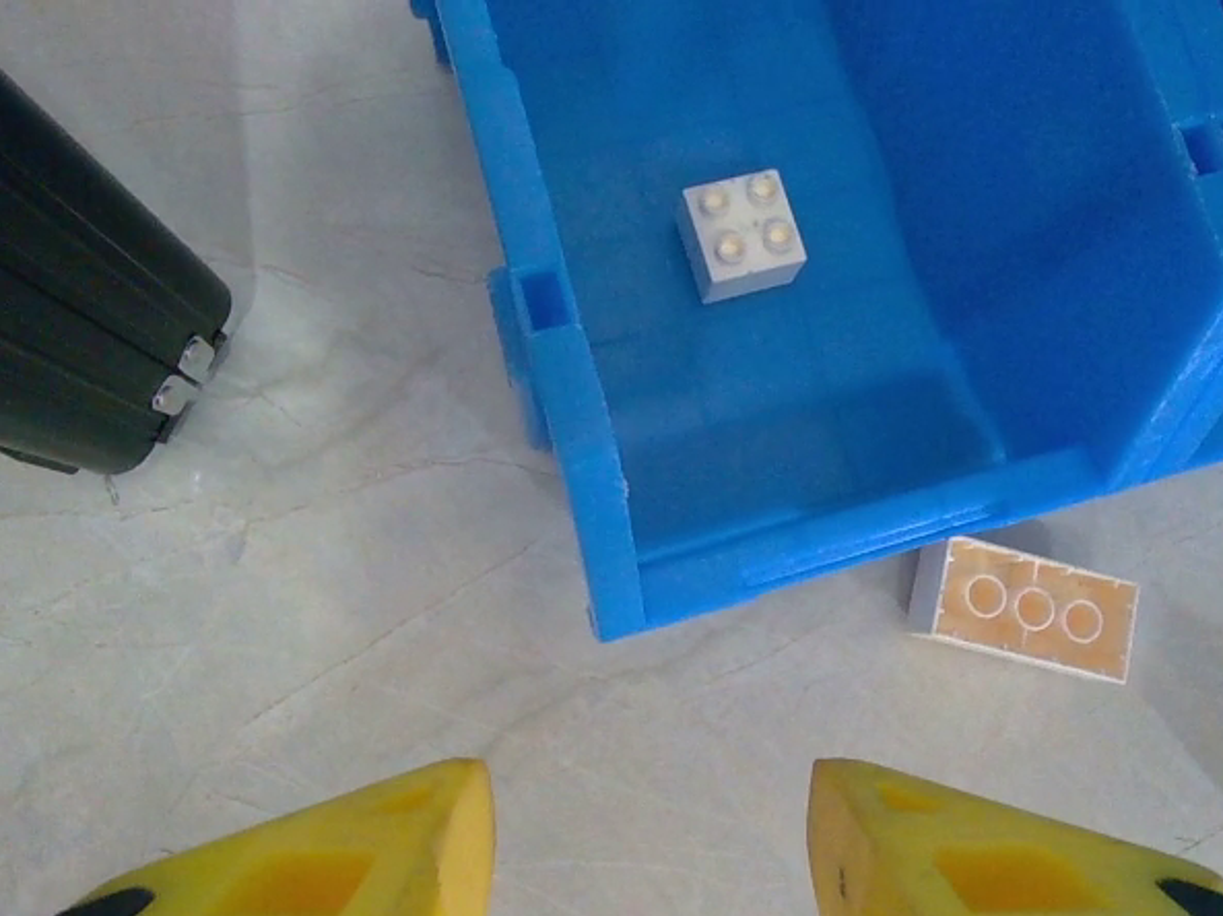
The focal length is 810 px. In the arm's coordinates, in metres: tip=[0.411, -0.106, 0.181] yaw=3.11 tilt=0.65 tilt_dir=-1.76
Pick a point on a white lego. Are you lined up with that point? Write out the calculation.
White lego: pixel (741, 236)
Going straight down, the gripper lands at: (585, 710)
Error right in the image ≈ 0.045 m
Error up in the image ≈ 0.144 m
Image right, in the arm's axes = (cos(yaw), sin(yaw)) = (cos(3.11), sin(3.11)) = (-1.000, 0.032)
Image up, in the arm's axes = (-sin(yaw), cos(yaw)) = (-0.032, -1.000)
Move = error right × image right + error up × image up = 0.045 × (-1.000, 0.032) + 0.144 × (-0.032, -1.000) = (-0.050, -0.143) m
Target = tip + move = (0.411, -0.106) + (-0.050, -0.143) = (0.361, -0.249) m
Length of the move = √((-0.050)² + (-0.143)²) = 0.151 m
Lined up (within 0.02 m)? 0.151 ≥ 0.02, so no
